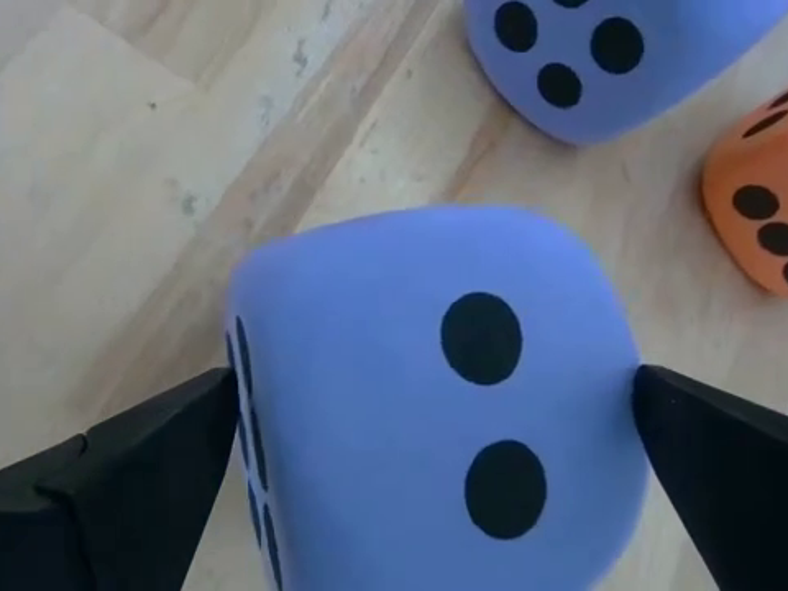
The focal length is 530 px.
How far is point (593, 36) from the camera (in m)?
0.16
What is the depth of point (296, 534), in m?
0.09
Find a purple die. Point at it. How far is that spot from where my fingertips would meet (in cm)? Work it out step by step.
Where the fingertips would meet: at (435, 389), depth ≈ 10.9 cm
Purple die: at (435, 358), depth ≈ 10.0 cm
Ahead = object depth - fingertip depth = 10.0 - 10.9 = -0.9 cm
Right of the fingertips ≈ -0.1 cm
Down from the fingertips ≈ -0.7 cm
Straight-line distance = √(ahead² + right² + down²) = √((-0.9)² + (-0.1)² + (-0.7)²) = 1.1 cm
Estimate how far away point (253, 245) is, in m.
0.17
